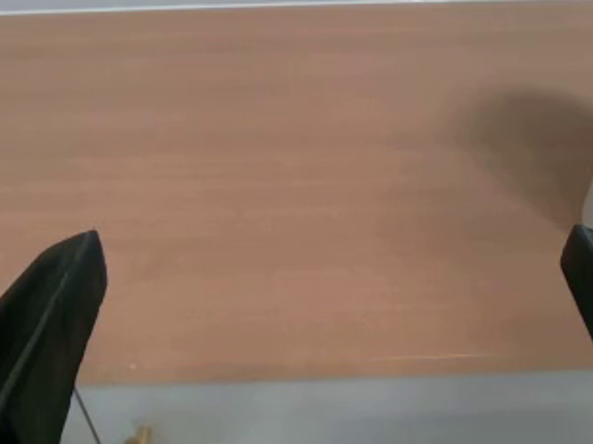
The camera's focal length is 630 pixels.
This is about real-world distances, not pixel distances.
What's the as-the-crow-flies distance from point (252, 122) to point (180, 210)?
Answer: 0.150m
From this vantage point, how far off is point (246, 35)?
Answer: 0.786m
How far is point (489, 170) to point (391, 86)?
Answer: 0.176m
Point (180, 210) is how far from the camera?
Answer: 0.507m
Point (391, 86) — depth?
Answer: 0.680m
